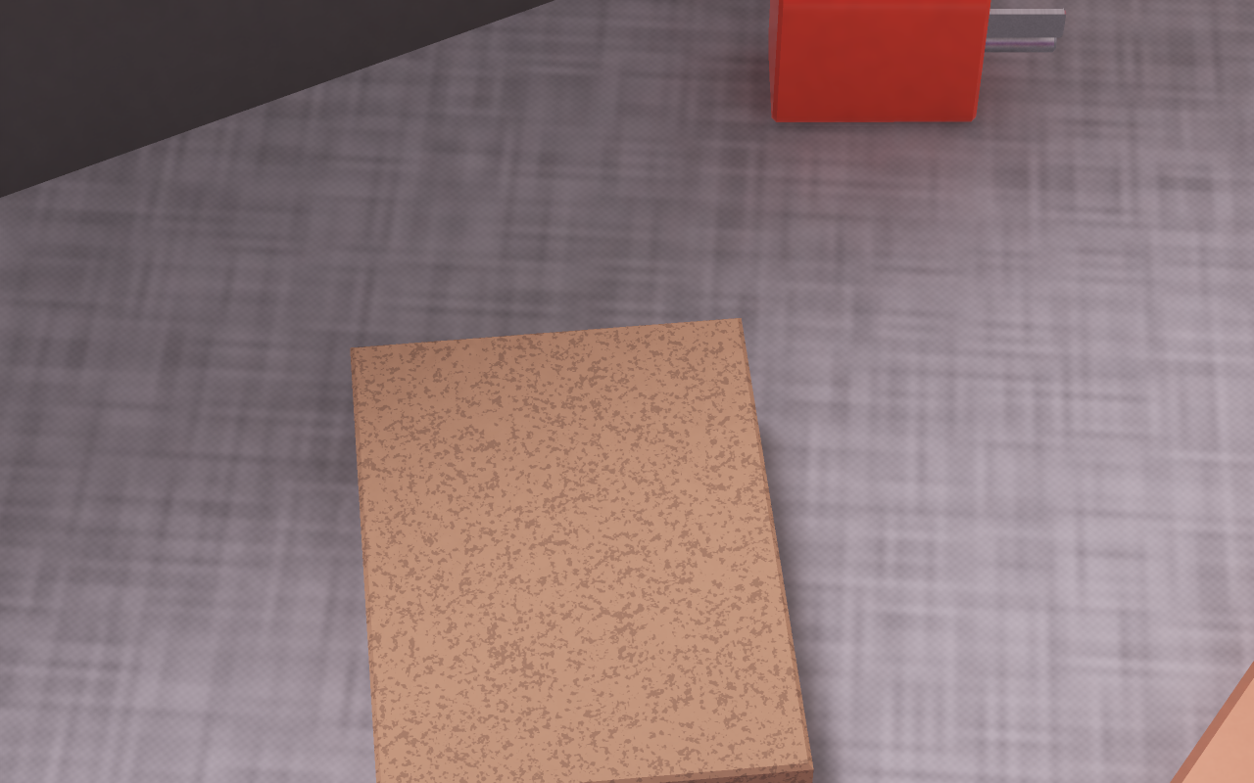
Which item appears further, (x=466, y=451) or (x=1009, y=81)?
(x=1009, y=81)

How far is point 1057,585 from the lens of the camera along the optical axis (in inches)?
21.77

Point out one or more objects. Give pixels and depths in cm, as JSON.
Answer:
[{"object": "plug", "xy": [892, 57], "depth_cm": 60.3}]

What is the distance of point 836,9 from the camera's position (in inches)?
23.35

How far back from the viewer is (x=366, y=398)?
21.51 inches

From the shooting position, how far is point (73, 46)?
58.9 centimetres

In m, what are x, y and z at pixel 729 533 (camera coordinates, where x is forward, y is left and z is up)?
(0.529, -0.017, -0.024)

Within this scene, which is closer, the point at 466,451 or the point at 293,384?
the point at 466,451

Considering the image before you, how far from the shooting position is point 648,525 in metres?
0.53

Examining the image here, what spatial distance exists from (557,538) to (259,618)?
0.190ft

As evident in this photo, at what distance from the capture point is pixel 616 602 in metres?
0.52

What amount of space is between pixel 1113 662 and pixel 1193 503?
0.04m

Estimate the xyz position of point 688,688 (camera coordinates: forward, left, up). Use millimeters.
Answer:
(510, -10, -48)

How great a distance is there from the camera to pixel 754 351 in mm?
585

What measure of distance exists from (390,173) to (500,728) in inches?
5.76

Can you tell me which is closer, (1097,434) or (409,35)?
(1097,434)

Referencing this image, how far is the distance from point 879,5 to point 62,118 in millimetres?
156

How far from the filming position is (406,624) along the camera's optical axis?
1.697ft
